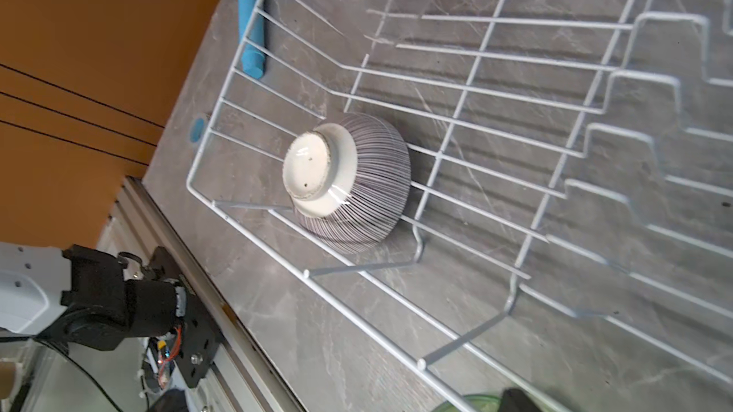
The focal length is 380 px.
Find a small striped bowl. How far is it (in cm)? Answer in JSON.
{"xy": [347, 163], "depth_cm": 27.6}
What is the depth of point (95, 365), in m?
0.60
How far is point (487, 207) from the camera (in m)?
0.28
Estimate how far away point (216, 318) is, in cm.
44.6
